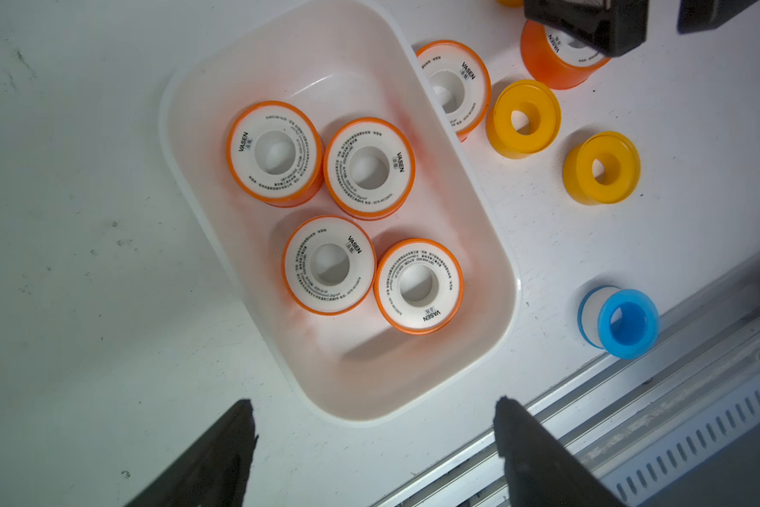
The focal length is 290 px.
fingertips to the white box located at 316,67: 54 millimetres to the left / 108 millimetres up / 201 millimetres forward.
